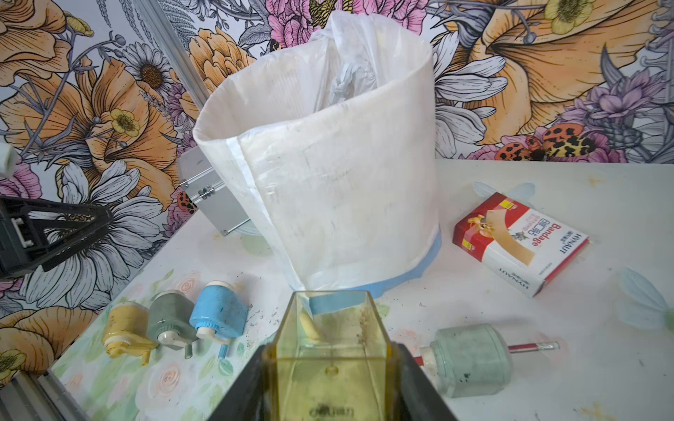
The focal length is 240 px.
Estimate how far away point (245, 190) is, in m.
0.213
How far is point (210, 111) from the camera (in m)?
0.278
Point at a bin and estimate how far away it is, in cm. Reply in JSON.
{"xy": [346, 200], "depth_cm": 21.6}
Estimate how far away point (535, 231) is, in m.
0.347
